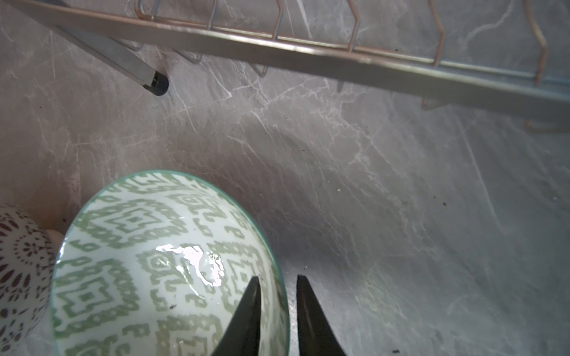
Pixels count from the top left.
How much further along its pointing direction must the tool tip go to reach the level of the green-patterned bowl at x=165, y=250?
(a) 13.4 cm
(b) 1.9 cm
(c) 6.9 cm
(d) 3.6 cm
(d)

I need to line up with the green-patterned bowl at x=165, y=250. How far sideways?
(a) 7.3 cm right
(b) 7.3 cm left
(b)

